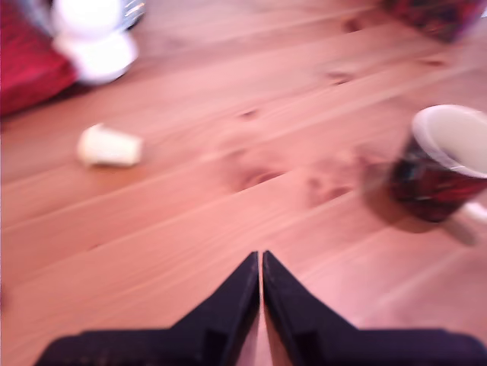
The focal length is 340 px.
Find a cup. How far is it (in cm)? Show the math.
Pixel: (438, 174)
Edge pixels: (437, 105), (437, 222)
Span in pixels = 222 − 105 = 117 px
True span ≈ 10.5 cm
Depth = focal length × true span ÷ span in pixels = 340 × 10.5 ÷ 117 = 30.5 cm
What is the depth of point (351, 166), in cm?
35.9
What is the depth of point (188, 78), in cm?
41.5
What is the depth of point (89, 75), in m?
0.372
